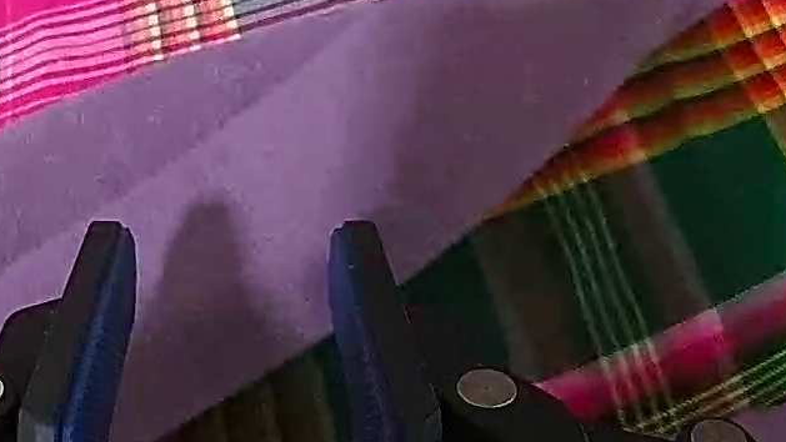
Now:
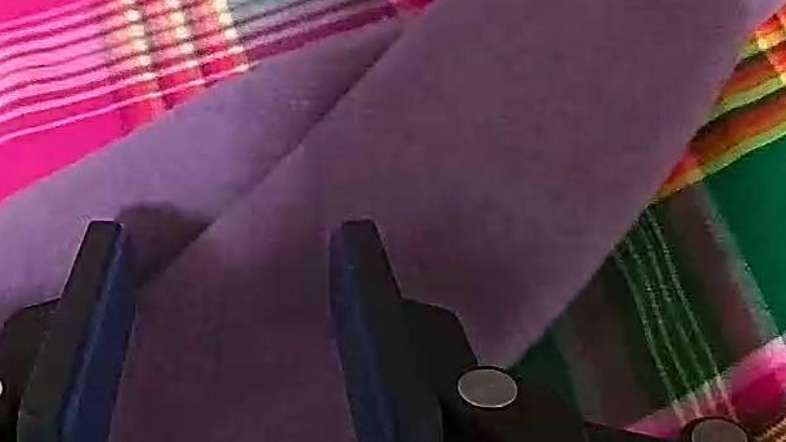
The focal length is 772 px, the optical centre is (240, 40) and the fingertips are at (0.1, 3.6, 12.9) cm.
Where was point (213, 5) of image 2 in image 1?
[219, 0]
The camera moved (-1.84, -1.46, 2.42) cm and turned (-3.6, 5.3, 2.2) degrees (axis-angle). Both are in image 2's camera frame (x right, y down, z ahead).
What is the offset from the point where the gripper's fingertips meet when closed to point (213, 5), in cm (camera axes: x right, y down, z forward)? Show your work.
Match in image 1: (219, 0)
Lens distortion: small
Without the rotation = (219, 0) rotated by (3.6, -5.3, -2.2) degrees = (144, -47)
Shift in x = 144 - 213 = -69 px
Pixels from centre = 144 - 240 = -96 px
Depth = (focal length · move right - pixels from centre · move ahead) / shift = (772 · (-1.84) - (-96) · 2.42) / (-69) = (-1420.48 - (-232.32)) / (-69) = -1188.16 / (-69) = 17.2 cm
Right of the camera = (x - centre x) · depth / focal length = (213 - 240) · 17.2 / 772 = -0.6 cm
Down from the camera = (y - centre y) · depth / focal length = (5 - 40) · 17.2 / 772 = -0.8 cm
From the fingertips = (right, down, depth) - fingertips = (-0.6, -0.8, 17.2) - (0.1, 3.6, 12.9) = (-0.7, -4.4, 4.3) cm
Is that point where the fingertips would close? no
